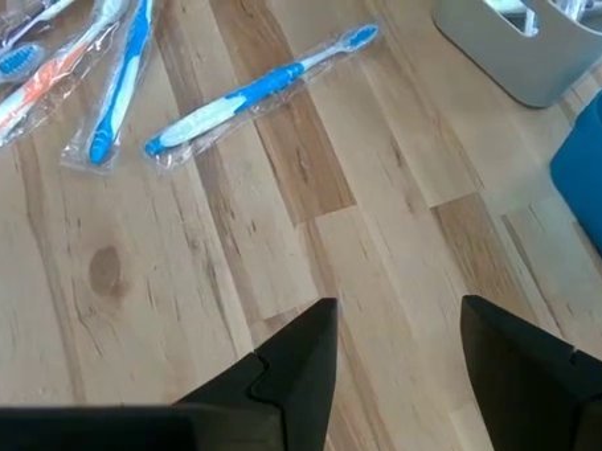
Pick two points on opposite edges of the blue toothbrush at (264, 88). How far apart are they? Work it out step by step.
Physical size ≈ 18.8 cm
Endpoints: (145, 150), (377, 30)
Apparent size = √((377 - 145)² + (150 - 30)²) = 261 px
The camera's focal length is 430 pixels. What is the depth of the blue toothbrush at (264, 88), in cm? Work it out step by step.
Distance = focal length · physical size / apparent size = 430 · 18.8 / 261 = 31.0 cm
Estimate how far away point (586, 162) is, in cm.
26.2
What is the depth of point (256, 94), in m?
0.288
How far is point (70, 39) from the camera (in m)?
0.289
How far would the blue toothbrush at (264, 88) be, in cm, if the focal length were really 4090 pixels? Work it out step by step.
Distance = focal length · physical size / apparent size = 4090 · 18.8 / 261 = 294.6 cm
